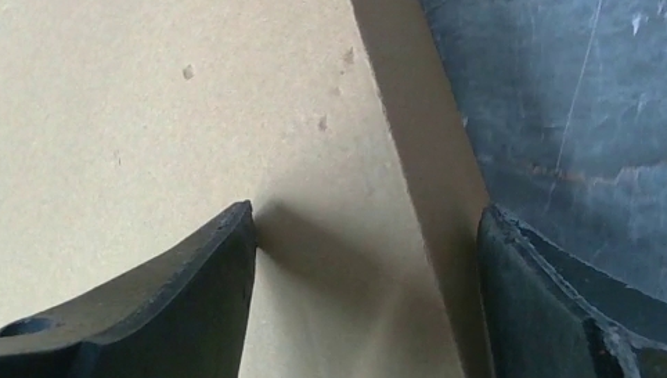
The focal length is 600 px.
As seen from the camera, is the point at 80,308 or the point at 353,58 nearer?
the point at 80,308

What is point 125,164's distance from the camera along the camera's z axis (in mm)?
193

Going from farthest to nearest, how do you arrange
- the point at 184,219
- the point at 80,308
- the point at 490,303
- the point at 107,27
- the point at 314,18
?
1. the point at 107,27
2. the point at 184,219
3. the point at 314,18
4. the point at 490,303
5. the point at 80,308

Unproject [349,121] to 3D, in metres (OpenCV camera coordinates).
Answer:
(0.004, -0.016, 0.143)

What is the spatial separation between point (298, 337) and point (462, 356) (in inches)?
1.68

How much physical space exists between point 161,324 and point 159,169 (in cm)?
10.4

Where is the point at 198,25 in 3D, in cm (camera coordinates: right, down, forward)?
(-4.0, -4.8, 17.6)

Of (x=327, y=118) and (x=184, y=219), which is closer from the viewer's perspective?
(x=327, y=118)

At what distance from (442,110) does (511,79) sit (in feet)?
0.094

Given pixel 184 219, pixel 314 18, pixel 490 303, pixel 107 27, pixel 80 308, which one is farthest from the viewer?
pixel 107 27

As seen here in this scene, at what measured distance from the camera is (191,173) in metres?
0.175

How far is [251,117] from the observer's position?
16.2 centimetres

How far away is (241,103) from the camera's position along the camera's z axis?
6.47 inches

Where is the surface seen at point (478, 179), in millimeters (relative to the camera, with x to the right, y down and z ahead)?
(41, -3, 169)

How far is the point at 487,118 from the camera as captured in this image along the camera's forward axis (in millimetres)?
184

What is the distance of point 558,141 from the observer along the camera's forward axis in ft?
0.560

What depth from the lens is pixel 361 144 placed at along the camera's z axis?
0.460ft

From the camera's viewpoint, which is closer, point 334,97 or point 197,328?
point 197,328

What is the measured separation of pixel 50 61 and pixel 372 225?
0.150m

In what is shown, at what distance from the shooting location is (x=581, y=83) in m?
0.167

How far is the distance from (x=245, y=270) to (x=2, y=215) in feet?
0.477

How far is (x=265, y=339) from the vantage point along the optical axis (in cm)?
15.6
